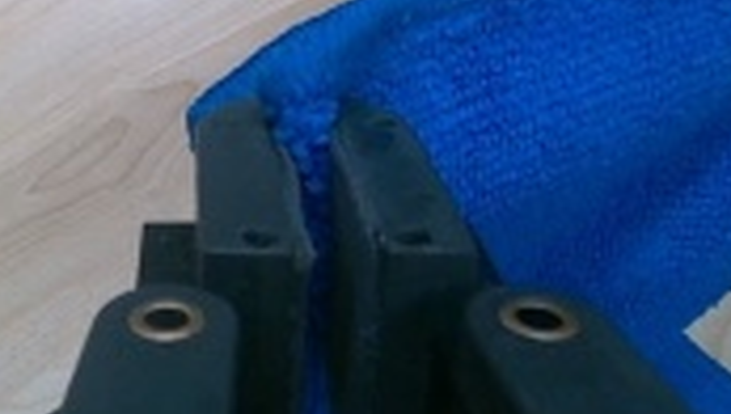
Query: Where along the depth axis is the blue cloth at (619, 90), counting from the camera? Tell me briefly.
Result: The blue cloth at (619, 90) sits about 11.7 cm away.
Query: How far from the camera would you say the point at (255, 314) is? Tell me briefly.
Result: The camera is 7.6 cm from the point at (255, 314).
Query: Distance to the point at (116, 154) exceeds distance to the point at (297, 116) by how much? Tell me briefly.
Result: Roughly 16.4 cm farther from the camera.
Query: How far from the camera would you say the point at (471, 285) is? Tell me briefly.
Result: Depth: 7.8 cm.
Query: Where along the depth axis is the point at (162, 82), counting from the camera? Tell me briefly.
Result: 27.7 cm or so.
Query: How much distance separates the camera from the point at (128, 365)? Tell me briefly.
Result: About 6.4 cm from the camera.
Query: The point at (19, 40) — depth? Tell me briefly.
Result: It's 27.6 cm away.
